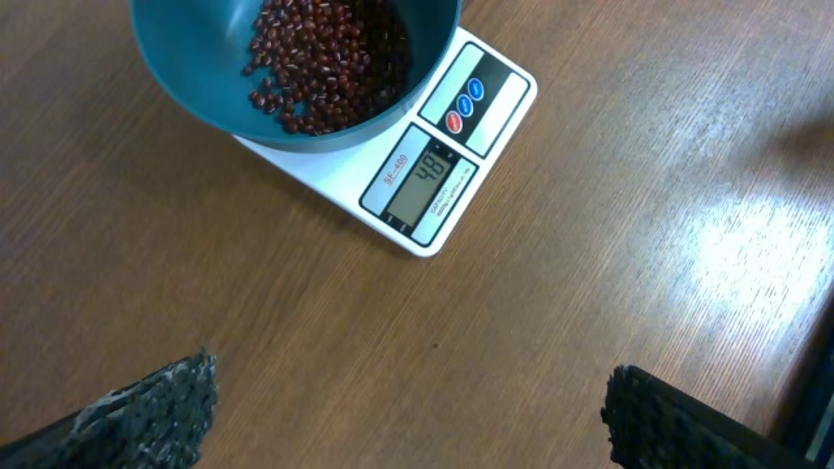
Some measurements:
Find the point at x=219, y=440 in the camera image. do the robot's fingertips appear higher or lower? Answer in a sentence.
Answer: The robot's fingertips are higher in the camera image.
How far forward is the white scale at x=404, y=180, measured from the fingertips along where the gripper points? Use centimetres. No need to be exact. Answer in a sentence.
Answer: That'd be 20 centimeters.
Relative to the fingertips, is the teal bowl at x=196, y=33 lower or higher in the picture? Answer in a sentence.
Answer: In the picture, the teal bowl at x=196, y=33 appears higher than the fingertips.
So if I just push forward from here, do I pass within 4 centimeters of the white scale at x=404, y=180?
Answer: Yes
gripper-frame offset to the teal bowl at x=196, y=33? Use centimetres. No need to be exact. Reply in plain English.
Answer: 13 centimeters to the left, 7 centimeters up and 21 centimeters forward from the fingertips.
